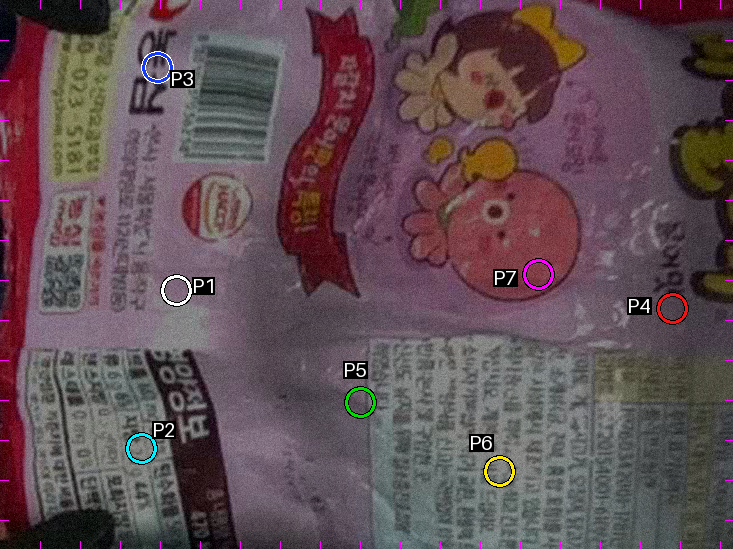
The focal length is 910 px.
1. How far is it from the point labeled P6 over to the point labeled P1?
Somewhere around 7.6 cm.
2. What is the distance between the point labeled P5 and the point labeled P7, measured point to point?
The distance is about 4.5 cm.
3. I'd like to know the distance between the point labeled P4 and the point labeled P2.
~11.4 cm
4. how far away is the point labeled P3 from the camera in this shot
The point labeled P3 sits about 20.1 cm away.
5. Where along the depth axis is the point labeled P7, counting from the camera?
Looks like 18.1 cm.
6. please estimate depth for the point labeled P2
The depth is 19.8 cm.
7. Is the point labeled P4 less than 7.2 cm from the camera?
no
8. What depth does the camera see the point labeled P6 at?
It's about 18.2 cm away.
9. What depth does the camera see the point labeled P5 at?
The camera is 18.7 cm from the point labeled P5.
